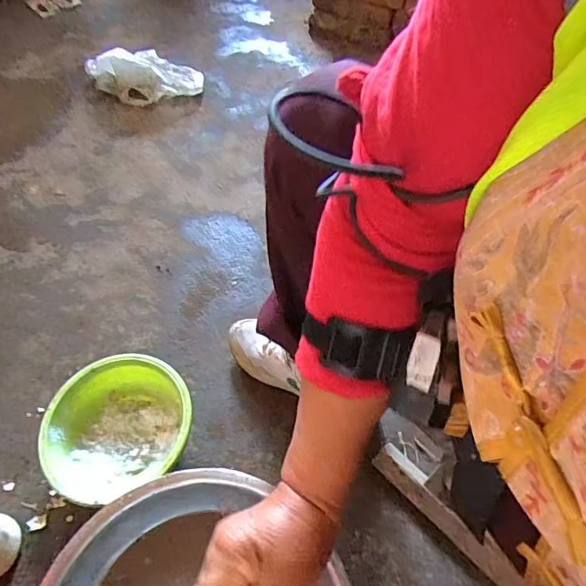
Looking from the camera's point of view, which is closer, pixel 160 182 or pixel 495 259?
pixel 495 259

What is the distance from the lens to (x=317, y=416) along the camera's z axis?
33.4 cm

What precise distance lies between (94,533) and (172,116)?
2.775 feet

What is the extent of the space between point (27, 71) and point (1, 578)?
109.3 centimetres

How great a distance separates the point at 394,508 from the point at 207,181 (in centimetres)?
68.3

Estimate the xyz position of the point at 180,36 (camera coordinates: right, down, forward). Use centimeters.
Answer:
(-28.9, -65.5, 116.6)

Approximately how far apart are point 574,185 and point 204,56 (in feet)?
4.204

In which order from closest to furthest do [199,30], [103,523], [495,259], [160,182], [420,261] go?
1. [495,259]
2. [420,261]
3. [103,523]
4. [160,182]
5. [199,30]

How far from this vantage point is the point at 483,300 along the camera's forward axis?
18.2 cm

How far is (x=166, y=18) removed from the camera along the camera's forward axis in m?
1.188

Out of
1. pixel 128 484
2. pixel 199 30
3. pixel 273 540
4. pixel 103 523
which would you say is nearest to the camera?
pixel 273 540

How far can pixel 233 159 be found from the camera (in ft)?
3.221

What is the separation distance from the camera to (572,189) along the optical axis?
14.1cm

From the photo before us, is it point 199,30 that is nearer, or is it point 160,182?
point 160,182

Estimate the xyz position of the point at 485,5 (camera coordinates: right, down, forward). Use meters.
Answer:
(0.068, -0.102, 0.163)

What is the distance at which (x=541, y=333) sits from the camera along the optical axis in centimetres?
15.8

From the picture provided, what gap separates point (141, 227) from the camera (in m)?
0.867

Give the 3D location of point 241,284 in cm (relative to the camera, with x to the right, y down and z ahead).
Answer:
(-9.0, -1.5, 79.5)

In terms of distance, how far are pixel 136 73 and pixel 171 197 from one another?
0.343 meters

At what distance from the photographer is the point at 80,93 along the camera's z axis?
3.541 feet

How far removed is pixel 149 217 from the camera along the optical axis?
877 mm

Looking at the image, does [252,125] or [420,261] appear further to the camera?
[252,125]

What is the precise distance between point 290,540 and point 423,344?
0.155 m
